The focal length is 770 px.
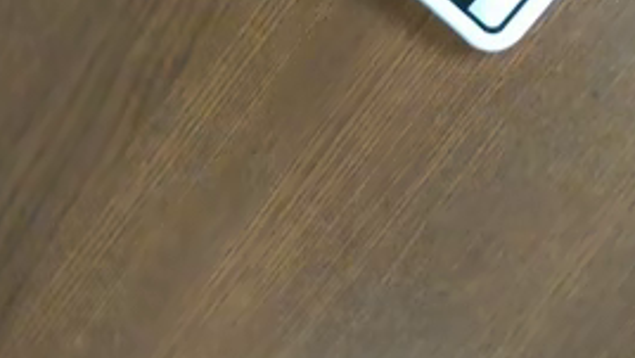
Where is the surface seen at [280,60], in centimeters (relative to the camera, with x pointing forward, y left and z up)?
(29.6, 1.3, 4.5)

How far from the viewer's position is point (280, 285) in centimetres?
30.3

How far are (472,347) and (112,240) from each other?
14.5 centimetres

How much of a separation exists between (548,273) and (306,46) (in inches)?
4.95

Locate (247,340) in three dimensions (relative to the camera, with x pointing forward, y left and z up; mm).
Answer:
(307, 26, -62)

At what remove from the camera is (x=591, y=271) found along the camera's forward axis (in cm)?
28.1

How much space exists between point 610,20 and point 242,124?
14.4 cm

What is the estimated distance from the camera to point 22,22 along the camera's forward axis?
1.027ft

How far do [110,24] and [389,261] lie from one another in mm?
140

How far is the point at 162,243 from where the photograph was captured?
0.310 meters

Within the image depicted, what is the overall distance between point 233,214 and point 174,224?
24 mm

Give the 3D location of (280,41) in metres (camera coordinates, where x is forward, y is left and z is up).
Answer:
(0.295, 0.013, 0.052)

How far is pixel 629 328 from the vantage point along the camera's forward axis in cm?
28.0

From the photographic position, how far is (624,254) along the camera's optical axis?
0.914 ft

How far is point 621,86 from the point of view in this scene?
27.4 centimetres

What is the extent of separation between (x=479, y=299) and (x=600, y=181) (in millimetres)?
64

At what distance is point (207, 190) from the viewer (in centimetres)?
30.5

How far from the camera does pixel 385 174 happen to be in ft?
0.959
